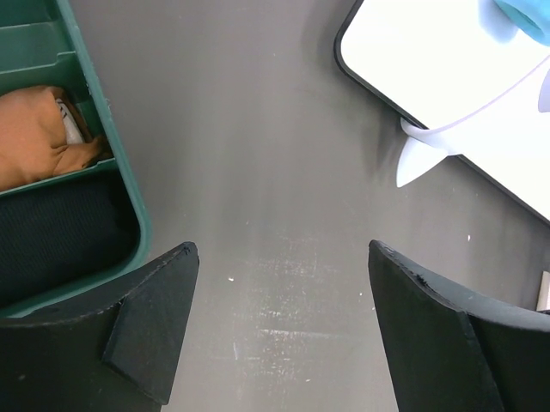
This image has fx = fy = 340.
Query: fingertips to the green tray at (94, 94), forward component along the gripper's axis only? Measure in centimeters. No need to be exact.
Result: Approximately 7 cm.
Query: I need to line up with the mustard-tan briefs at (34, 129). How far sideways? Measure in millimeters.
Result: For the mustard-tan briefs at (34, 129): 130 mm left.
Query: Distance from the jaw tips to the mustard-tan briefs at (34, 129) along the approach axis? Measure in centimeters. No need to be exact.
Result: 6 cm from the fingertips.
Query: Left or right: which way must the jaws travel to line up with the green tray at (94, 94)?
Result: Hmm, left.
